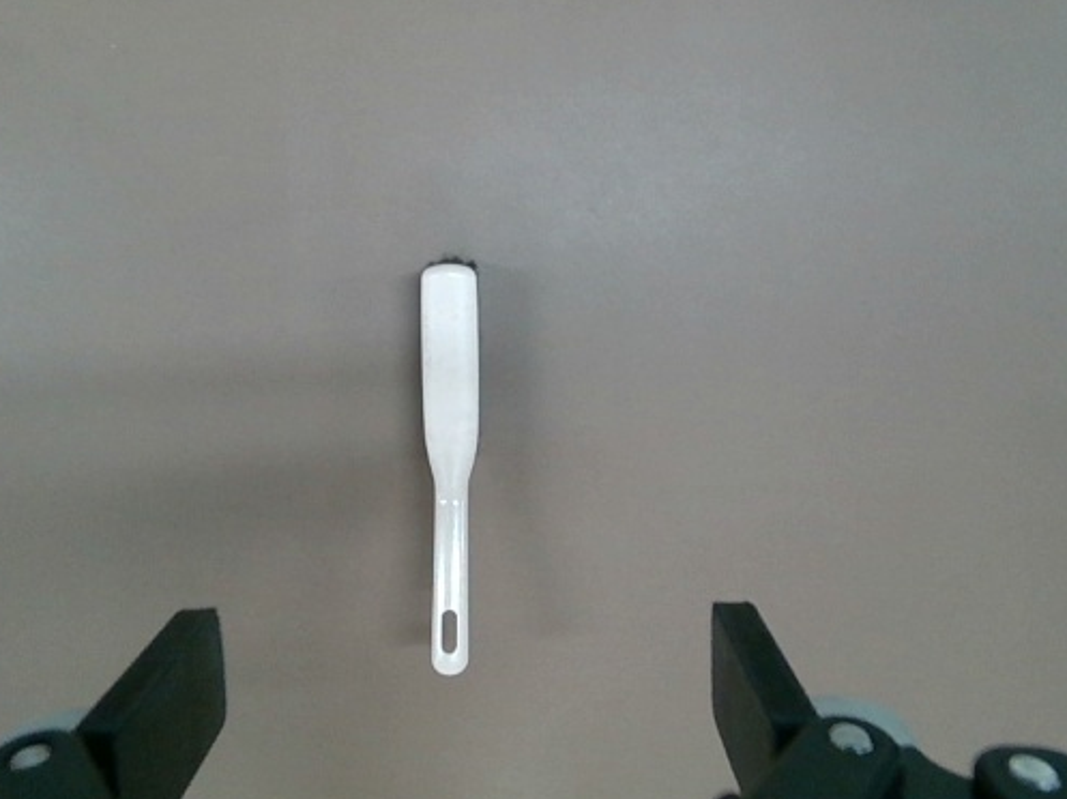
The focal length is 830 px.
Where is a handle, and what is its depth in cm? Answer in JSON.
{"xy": [454, 518], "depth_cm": 57.6}
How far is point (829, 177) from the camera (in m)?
0.615
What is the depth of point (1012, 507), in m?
0.642
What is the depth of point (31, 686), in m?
0.630
